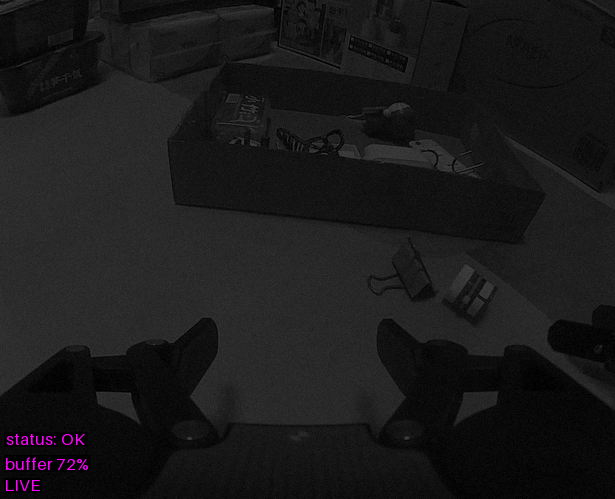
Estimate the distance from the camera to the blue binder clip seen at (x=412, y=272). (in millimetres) 268
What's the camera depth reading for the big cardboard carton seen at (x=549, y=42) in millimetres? 389
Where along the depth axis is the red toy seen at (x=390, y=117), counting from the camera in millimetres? 410
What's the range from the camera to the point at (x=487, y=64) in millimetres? 480
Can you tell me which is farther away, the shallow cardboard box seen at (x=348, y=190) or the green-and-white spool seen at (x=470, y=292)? shallow cardboard box
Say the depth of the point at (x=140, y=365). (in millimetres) 83
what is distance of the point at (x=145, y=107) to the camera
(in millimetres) 432
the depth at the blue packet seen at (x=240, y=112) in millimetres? 370
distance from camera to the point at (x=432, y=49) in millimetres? 440
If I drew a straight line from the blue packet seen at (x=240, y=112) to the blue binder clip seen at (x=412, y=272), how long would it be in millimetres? 246
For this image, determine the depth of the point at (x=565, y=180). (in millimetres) 453
